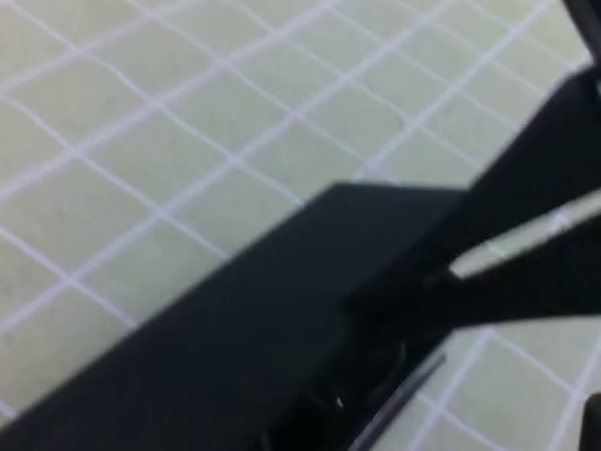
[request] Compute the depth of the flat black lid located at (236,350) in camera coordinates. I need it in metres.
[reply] 0.217m
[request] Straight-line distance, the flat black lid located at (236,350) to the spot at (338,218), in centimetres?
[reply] 7.0cm
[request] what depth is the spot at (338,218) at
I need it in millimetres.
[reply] 273mm
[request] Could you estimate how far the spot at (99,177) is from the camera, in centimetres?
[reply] 31.9cm
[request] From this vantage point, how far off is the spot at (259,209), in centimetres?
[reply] 33.5cm
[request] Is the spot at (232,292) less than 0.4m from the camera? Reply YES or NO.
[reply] YES
